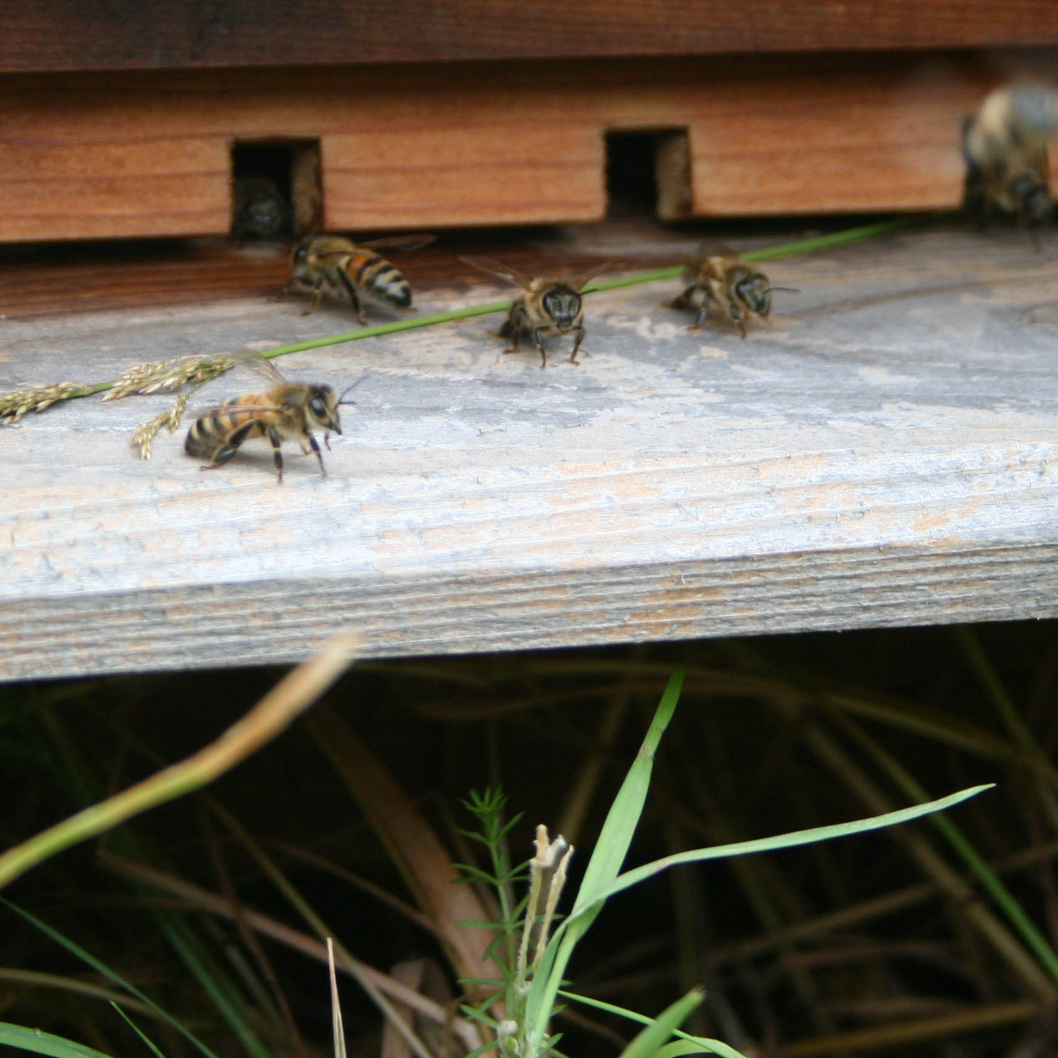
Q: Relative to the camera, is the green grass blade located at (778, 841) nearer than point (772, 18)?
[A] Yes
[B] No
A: [A] Yes
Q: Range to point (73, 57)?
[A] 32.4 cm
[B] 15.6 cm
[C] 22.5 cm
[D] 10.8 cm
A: [C] 22.5 cm
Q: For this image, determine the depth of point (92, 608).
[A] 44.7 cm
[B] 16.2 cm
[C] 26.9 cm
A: [B] 16.2 cm
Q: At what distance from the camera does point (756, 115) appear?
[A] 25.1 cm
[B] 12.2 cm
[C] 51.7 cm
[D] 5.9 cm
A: [A] 25.1 cm
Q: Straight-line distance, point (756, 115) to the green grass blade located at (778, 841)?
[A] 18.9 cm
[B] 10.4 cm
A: [B] 10.4 cm
